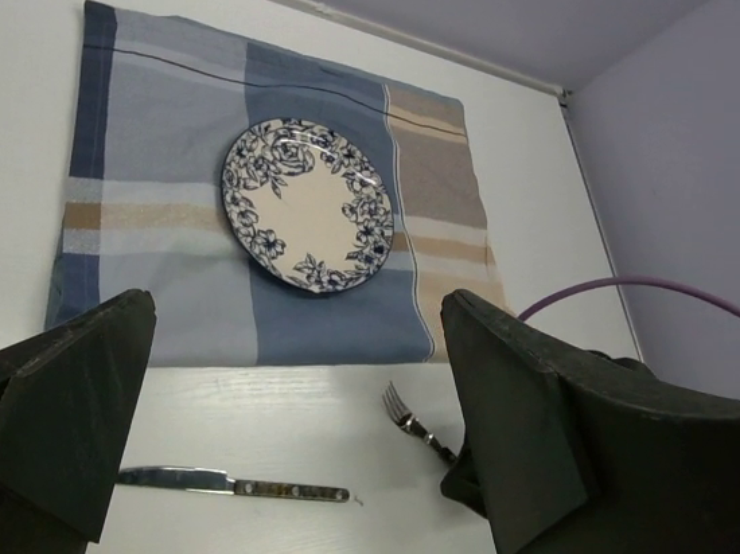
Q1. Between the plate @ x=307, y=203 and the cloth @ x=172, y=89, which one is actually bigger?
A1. the cloth

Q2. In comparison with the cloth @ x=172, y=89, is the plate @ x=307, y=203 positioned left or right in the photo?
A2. right

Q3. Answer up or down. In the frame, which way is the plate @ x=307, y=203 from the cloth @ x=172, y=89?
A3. down

